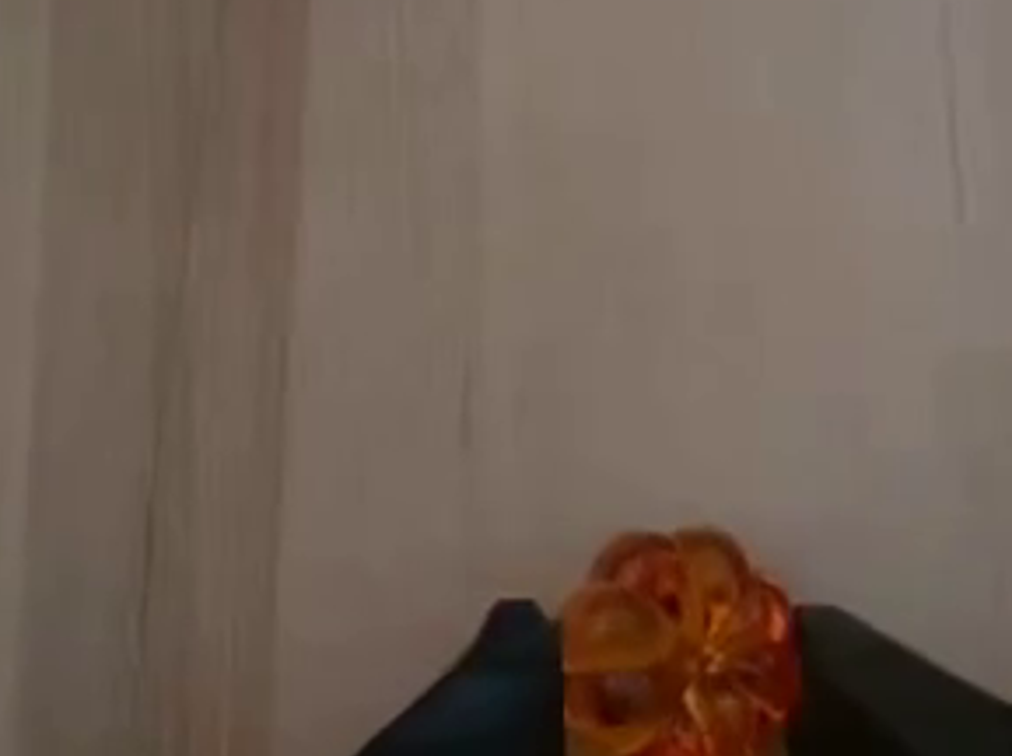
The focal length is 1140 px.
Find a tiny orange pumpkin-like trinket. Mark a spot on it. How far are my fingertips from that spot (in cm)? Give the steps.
Where the fingertips would meet: pixel (705, 670), depth ≈ 11.0 cm
Tiny orange pumpkin-like trinket: pixel (681, 663), depth ≈ 9.3 cm
Ahead = object depth − fingertip depth = 9.3 − 11.0 = -1.7 cm
Right of the fingertips ≈ -0.3 cm
Down from the fingertips ≈ -0.3 cm
Distance = √(ahead² + right² + down²) = √((-1.7)² + (-0.3)² + (-0.3)²) = 1.8 cm
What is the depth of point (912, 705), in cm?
8.4
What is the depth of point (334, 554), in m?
0.107
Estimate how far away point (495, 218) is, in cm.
11.2
